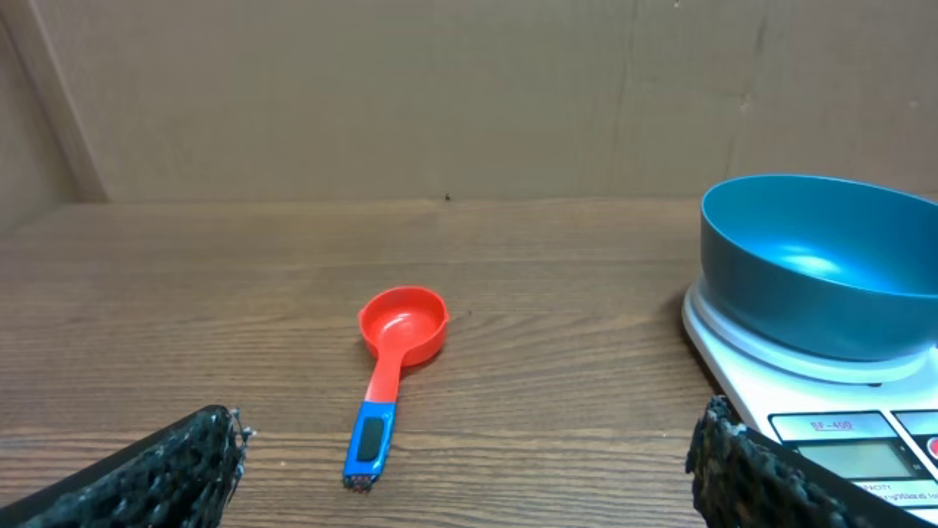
To push the white scale near column 847, row 411 off the nearer of the photo's left and right edges, which side of it do I poke, right or left? left
Which way should the blue bowl near column 818, row 244 slide to reach the nearer side edge of the photo, right or left? right
With pixel x growing to the right, is the blue handle's x-coordinate larger or smaller than the gripper's in the camera image? smaller
Is the blue bowl near column 818, row 244 neither left of the centre nor in the exact middle of the photo? yes
